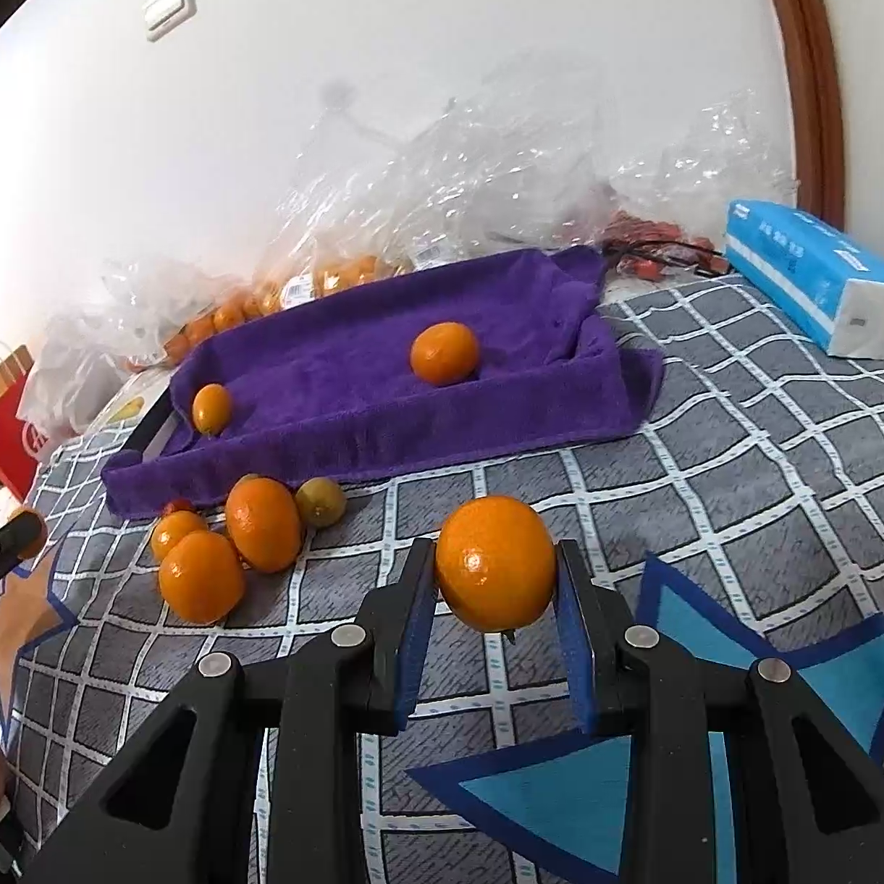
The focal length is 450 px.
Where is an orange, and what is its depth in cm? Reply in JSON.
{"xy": [496, 552], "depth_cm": 9.9}
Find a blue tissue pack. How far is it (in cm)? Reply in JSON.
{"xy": [838, 290], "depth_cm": 18.9}
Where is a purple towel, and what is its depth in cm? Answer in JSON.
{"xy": [319, 379], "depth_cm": 30.9}
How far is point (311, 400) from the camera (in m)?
0.284
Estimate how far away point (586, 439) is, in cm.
20.4
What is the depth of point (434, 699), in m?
0.123
